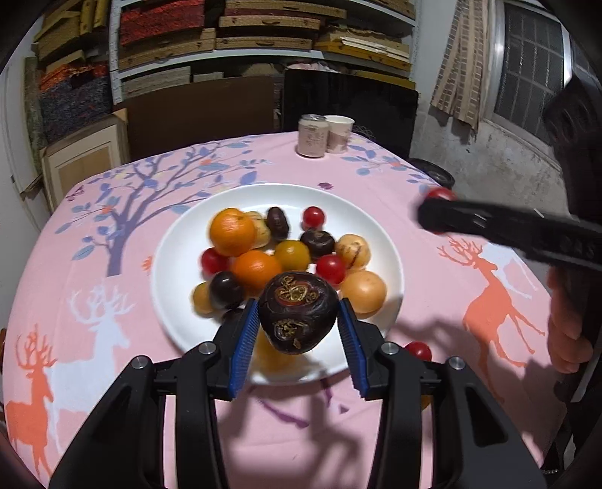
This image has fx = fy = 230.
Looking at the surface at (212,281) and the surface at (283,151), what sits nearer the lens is the surface at (212,281).
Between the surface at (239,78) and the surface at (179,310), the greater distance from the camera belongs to the surface at (239,78).
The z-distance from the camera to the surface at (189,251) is 241 millimeters.
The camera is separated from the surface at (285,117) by 1105 millimeters.
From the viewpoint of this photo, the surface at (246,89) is 1004 millimeters away.
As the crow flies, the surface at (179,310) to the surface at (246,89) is 1230 millimeters.
